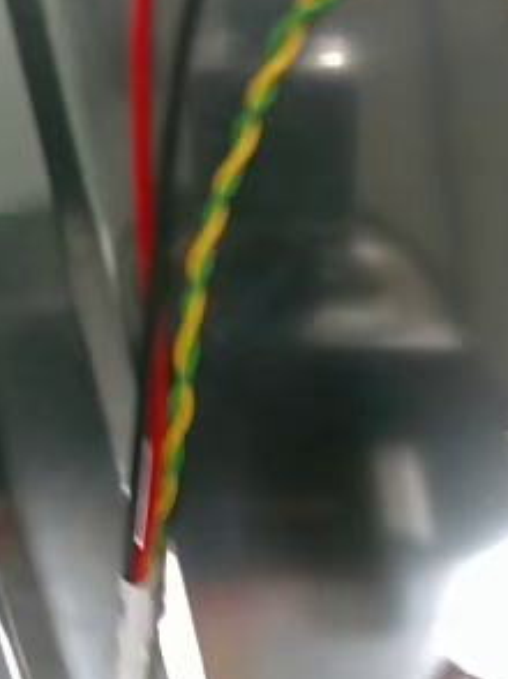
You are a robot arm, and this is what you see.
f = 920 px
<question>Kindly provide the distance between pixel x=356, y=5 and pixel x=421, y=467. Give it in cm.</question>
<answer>5.9 centimeters</answer>
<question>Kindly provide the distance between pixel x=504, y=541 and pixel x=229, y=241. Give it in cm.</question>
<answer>5.7 centimeters</answer>
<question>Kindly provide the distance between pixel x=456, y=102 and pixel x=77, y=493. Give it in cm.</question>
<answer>7.1 centimeters</answer>
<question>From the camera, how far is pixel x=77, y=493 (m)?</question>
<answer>0.128 meters</answer>
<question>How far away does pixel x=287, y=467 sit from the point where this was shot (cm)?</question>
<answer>12.6 centimeters</answer>
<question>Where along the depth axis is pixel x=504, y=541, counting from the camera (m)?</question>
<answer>0.127 meters</answer>
